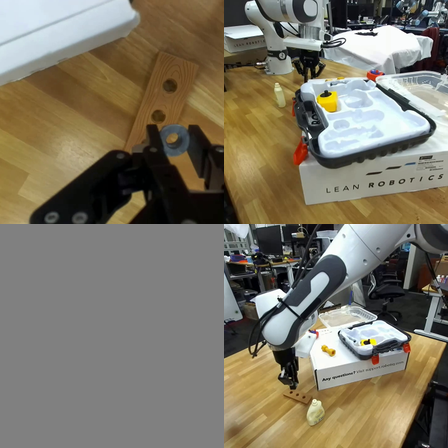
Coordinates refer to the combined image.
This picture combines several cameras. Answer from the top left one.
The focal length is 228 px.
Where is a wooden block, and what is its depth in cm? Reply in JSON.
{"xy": [165, 100], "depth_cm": 21.8}
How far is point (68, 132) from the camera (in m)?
0.223
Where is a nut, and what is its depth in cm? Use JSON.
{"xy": [173, 150], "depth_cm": 17.1}
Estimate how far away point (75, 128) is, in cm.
22.3
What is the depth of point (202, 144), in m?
0.143
